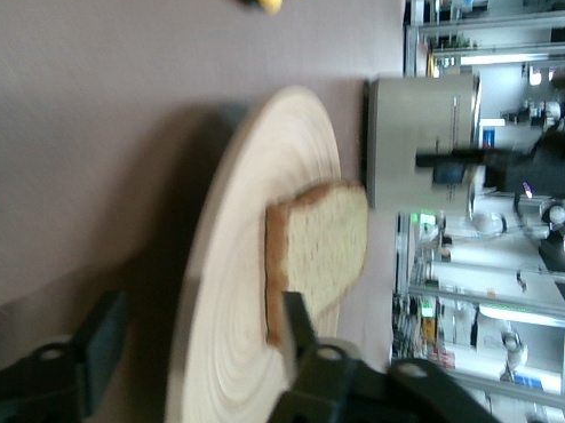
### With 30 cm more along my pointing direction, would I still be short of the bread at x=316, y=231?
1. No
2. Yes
1

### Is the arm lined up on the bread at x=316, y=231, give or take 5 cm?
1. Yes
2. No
2

